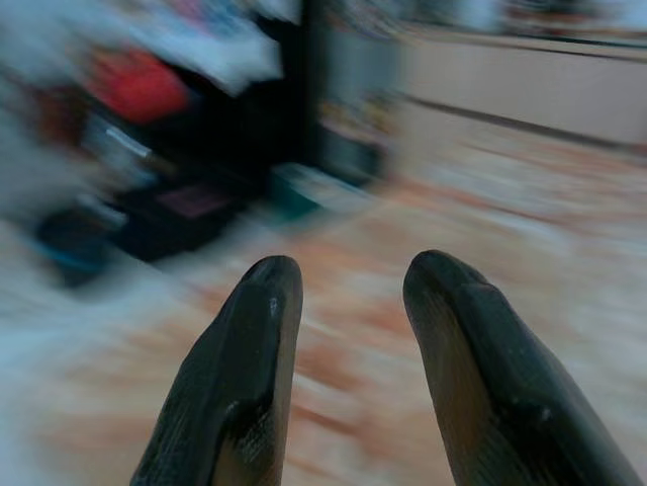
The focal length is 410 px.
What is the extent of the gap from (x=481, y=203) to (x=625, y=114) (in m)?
0.512

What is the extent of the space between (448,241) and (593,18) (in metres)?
0.892

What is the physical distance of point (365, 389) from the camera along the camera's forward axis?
10.84 inches

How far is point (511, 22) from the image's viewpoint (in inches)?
35.70

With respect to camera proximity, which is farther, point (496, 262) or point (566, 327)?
point (496, 262)

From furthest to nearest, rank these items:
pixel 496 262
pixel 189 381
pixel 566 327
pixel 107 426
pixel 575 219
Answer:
1. pixel 575 219
2. pixel 496 262
3. pixel 566 327
4. pixel 107 426
5. pixel 189 381

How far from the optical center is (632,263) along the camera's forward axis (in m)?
0.455

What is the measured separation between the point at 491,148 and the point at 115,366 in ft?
2.438

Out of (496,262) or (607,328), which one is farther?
(496,262)

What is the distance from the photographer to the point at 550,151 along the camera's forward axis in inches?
31.18

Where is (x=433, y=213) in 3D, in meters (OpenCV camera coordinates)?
(0.129, -0.040, 0.504)

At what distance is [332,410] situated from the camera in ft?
0.852

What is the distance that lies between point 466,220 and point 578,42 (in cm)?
59.2

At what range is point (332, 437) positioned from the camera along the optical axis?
244 millimetres

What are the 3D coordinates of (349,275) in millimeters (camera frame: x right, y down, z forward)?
(19, 28, 379)

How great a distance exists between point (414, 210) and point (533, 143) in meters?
0.456

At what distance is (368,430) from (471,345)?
20.8 centimetres

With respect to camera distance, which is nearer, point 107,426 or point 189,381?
point 189,381

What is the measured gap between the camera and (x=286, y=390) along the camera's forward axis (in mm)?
69

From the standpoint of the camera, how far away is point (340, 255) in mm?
405

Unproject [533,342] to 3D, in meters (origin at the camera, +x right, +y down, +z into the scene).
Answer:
(0.032, 0.015, 0.063)

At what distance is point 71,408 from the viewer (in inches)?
9.50

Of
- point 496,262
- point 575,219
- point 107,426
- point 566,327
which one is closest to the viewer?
point 107,426
